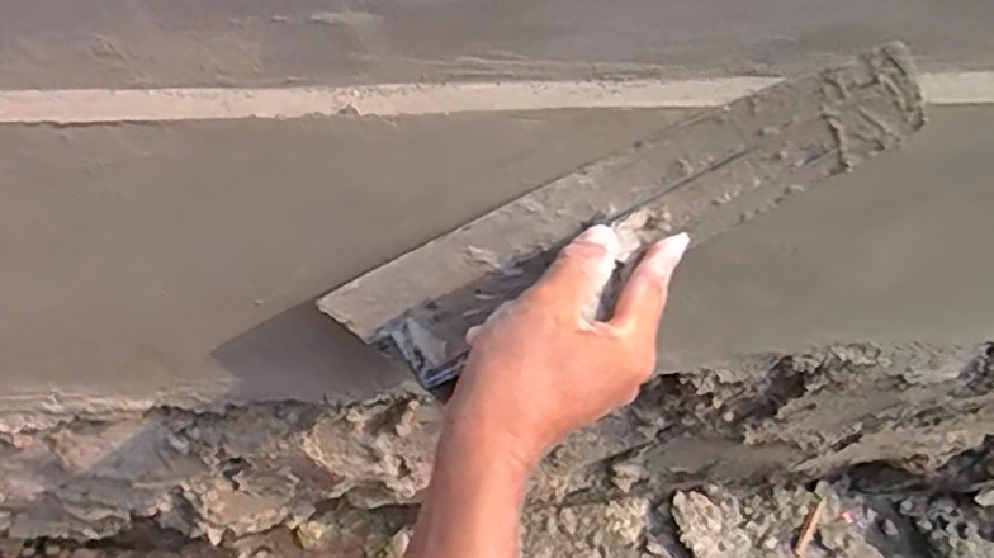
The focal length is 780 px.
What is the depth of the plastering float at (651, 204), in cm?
38.0
